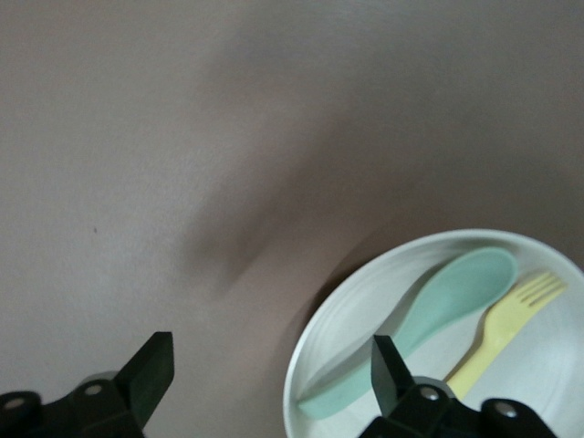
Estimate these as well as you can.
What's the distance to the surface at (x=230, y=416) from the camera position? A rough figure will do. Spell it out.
Twenty-two centimetres.

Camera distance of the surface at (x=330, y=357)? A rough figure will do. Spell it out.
Twenty-two centimetres.

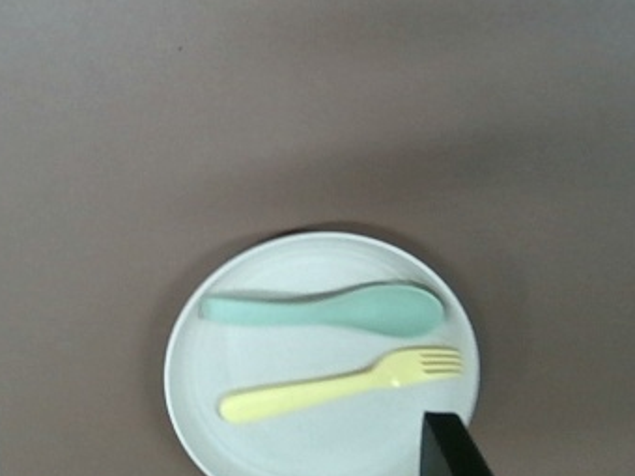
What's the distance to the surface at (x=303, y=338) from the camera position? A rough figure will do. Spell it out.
Forty-eight centimetres.

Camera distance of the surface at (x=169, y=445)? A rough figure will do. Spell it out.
Fifty centimetres.

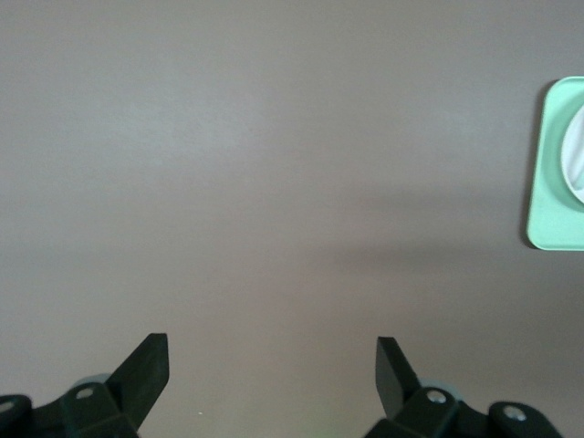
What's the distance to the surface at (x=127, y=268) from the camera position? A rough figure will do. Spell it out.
Fifty-nine centimetres.

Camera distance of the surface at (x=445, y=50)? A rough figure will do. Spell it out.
Fifty-two centimetres.

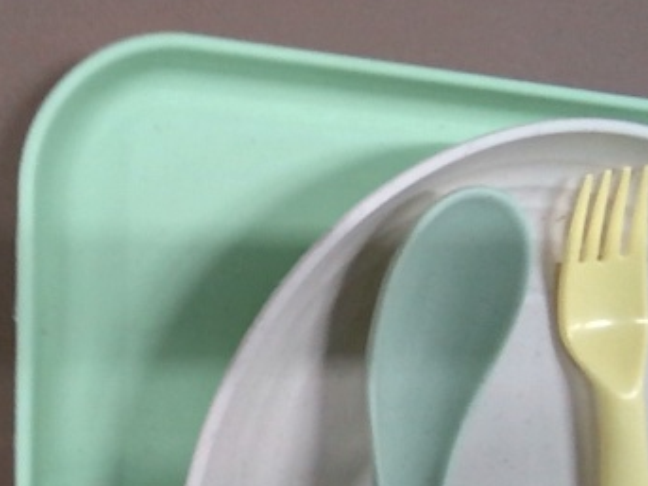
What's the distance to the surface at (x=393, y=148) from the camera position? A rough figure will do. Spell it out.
Nineteen centimetres.

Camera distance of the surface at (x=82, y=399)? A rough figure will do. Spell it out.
Fifteen centimetres.

